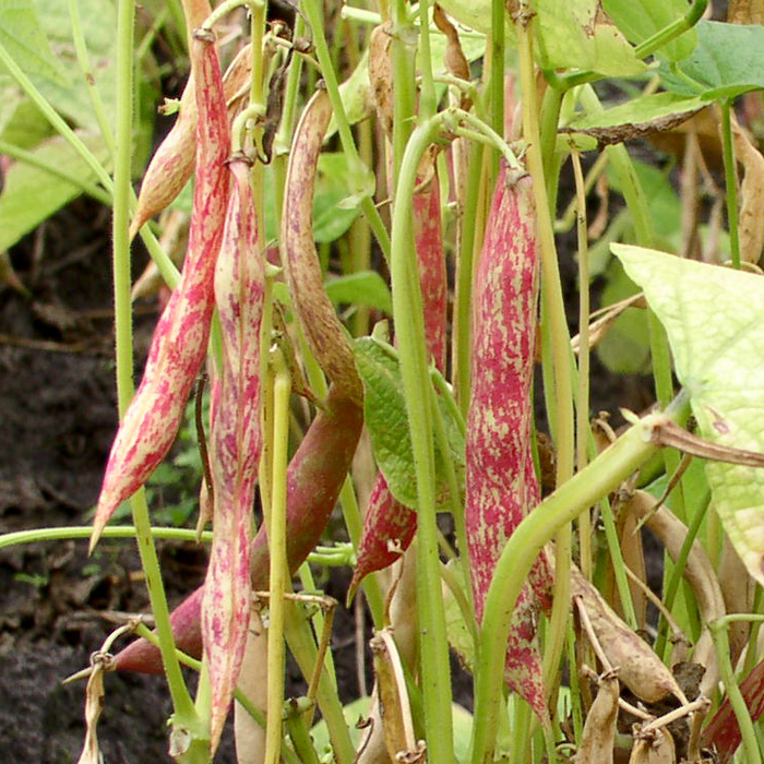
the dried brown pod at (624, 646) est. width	0.010 m.
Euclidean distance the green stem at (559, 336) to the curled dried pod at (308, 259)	0.064 m.
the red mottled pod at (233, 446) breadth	0.011 m.
